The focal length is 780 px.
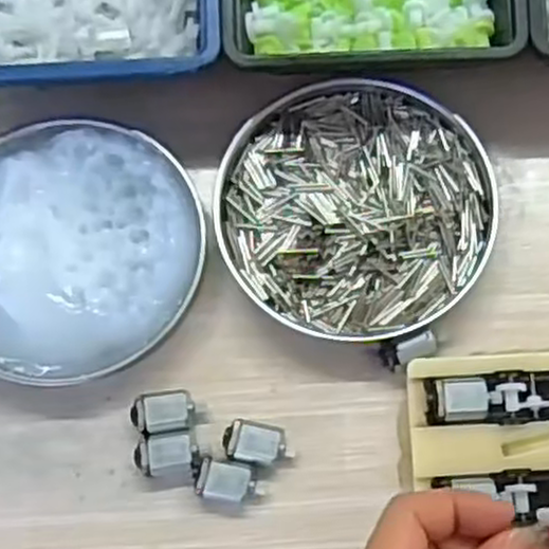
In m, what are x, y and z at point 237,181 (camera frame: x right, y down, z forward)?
(-0.017, -0.046, 0.402)

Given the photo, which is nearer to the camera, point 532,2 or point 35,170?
point 532,2

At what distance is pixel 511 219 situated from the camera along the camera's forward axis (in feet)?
1.30

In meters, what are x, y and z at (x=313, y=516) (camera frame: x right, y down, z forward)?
(0.019, 0.115, 0.366)

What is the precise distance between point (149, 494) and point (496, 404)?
0.546 ft

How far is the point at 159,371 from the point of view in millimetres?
387

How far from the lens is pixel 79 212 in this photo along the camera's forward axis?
0.41 meters

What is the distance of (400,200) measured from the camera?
394 millimetres

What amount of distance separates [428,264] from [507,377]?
6.8 centimetres

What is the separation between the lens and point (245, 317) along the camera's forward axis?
39.6 centimetres

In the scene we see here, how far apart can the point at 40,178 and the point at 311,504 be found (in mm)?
207

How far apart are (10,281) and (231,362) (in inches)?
4.36

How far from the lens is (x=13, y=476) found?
1.269ft

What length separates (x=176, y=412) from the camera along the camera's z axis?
37.8 centimetres

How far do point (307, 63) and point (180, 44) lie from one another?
7.2 centimetres

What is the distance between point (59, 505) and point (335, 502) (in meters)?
0.13

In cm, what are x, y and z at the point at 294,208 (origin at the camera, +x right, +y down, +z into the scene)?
(1.1, -3.2, 39.8)

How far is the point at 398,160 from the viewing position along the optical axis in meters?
0.40

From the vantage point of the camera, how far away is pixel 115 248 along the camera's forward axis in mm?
399

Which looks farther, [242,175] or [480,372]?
[242,175]
